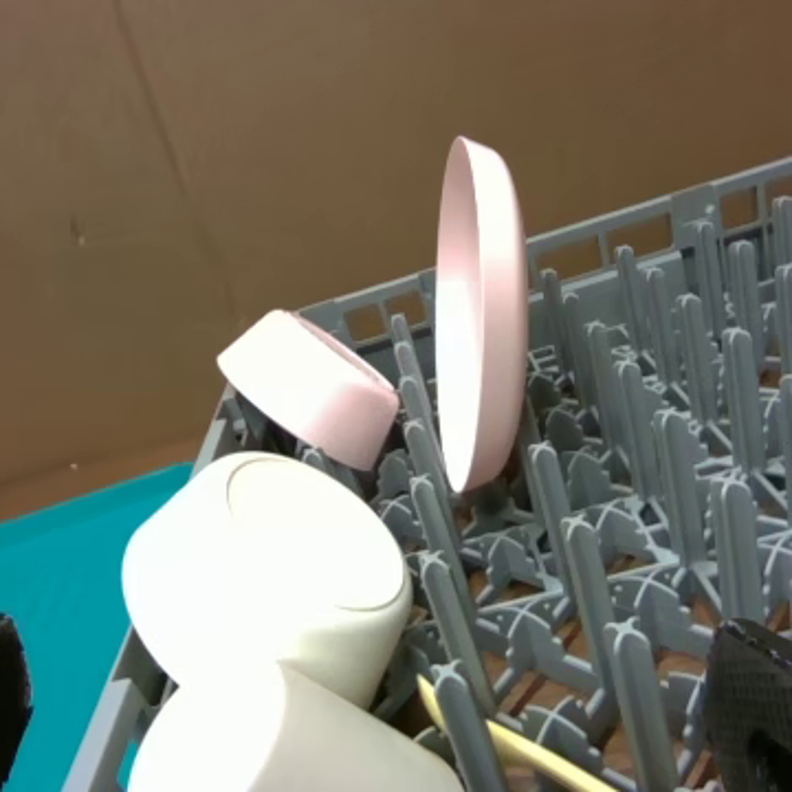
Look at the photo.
How far forward, along the gripper's axis, is the white cup at (265, 575) from the tips of the jaws? No need to be exact.
Approximately 13 cm.
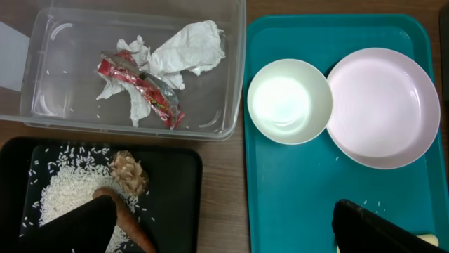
How far forward, along the gripper's axis, is the black tray at (172, 165) from the tips of the jaws? No need to be exact.
Approximately 21 cm.
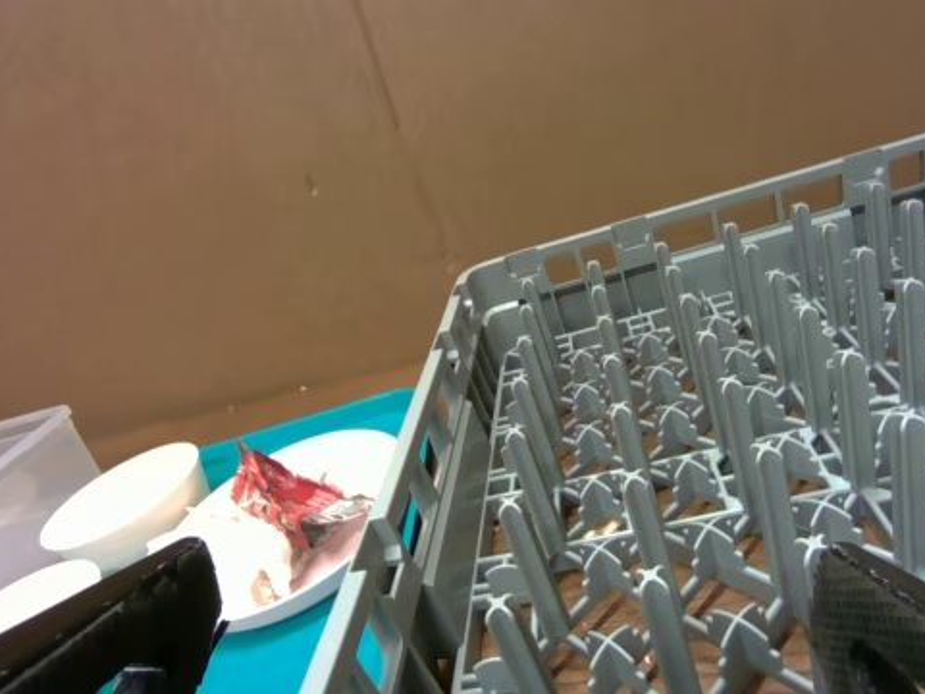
How far forward, along the gripper's axis, is the white-pinkish plate at (349, 453) from the tips of the jaws? No need to be exact.
Approximately 34 cm.
